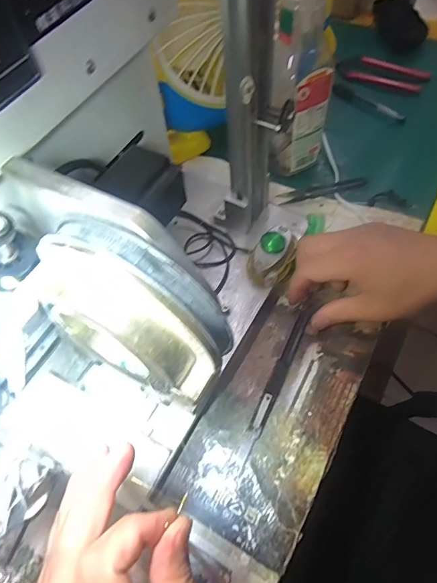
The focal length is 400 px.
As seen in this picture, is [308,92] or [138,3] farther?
[308,92]

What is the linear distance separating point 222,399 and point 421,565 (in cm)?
34.0

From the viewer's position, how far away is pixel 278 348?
375mm

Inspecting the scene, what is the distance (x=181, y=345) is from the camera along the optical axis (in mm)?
205

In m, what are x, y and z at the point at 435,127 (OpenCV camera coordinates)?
(0.264, -0.199, 0.493)

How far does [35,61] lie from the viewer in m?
0.223

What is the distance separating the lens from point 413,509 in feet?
1.610

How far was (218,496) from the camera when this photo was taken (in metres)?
0.313

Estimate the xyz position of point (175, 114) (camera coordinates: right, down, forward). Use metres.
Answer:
(-0.049, -0.201, 0.460)

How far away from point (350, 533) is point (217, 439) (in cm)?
28.2

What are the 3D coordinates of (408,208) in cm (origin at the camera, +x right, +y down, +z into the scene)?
(20.0, -8.7, 42.7)

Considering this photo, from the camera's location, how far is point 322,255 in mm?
342

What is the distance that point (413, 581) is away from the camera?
459 mm

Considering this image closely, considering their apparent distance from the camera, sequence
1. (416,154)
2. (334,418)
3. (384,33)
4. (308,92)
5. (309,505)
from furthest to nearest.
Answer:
(384,33) → (416,154) → (308,92) → (334,418) → (309,505)

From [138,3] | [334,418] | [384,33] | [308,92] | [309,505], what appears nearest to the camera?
[138,3]

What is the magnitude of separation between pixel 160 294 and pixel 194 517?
0.211m

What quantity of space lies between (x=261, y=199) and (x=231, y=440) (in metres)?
0.234

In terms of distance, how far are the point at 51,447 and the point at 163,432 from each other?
0.085 m

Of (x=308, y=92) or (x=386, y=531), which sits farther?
(x=386, y=531)

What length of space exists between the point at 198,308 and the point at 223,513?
0.639ft

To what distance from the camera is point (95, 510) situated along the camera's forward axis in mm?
190

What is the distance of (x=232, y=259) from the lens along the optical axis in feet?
1.334

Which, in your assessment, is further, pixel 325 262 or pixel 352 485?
pixel 352 485
